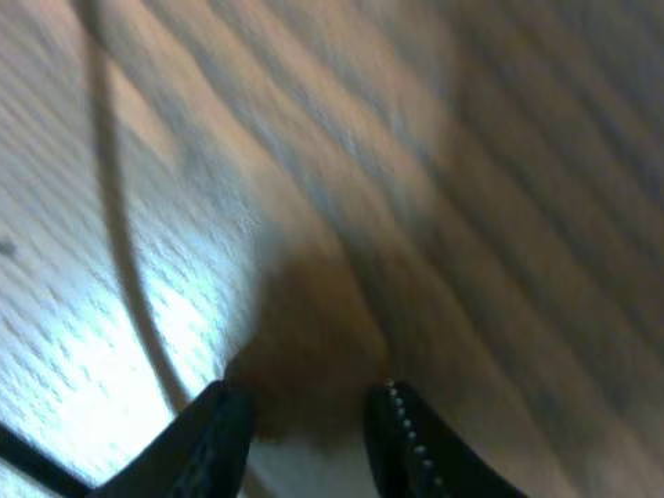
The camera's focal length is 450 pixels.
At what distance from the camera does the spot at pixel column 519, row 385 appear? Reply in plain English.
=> Depth: 3.9 inches.
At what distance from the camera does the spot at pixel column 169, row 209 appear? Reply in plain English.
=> Depth: 3.7 inches.
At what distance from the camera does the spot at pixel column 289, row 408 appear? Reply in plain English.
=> Depth: 3.9 inches.
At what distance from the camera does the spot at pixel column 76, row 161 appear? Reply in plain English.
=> Depth: 3.6 inches.
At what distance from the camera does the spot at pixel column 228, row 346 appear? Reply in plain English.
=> Depth: 3.8 inches.
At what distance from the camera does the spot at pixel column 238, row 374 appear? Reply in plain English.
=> Depth: 3.8 inches.
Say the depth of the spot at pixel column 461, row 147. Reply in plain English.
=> It's about 3.7 inches away.
